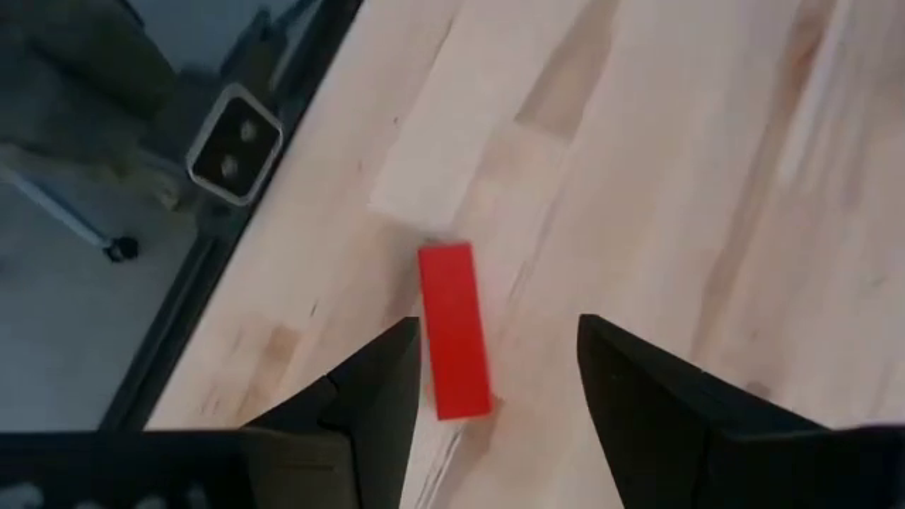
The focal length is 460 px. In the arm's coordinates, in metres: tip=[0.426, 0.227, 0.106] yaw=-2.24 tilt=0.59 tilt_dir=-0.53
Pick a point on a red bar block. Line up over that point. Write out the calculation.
Red bar block: pixel (456, 330)
Where the gripper would land: (505, 346)
Error right in the picture ≈ -0.022 m
Error up in the picture ≈ 0.007 m
Picture right, in the arm's axes = (cos(yaw), sin(yaw)) = (cos(-2.24), sin(-2.24)) = (-0.620, -0.784)
Picture up, in the arm's axes = (-sin(yaw), cos(yaw)) = (0.784, -0.620)
Move = error right × picture right + error up × picture up = -0.022 × (-0.620, -0.784) + 0.007 × (0.784, -0.620) = (0.019, 0.013) m
Goal = tip + move = (0.426, 0.227) + (0.019, 0.013) = (0.445, 0.240) m
Length of the move = √(0.019² + 0.013²) = 0.023 m
Lined up before moving (within 0.02 m)? 0.023 ≥ 0.02, so no
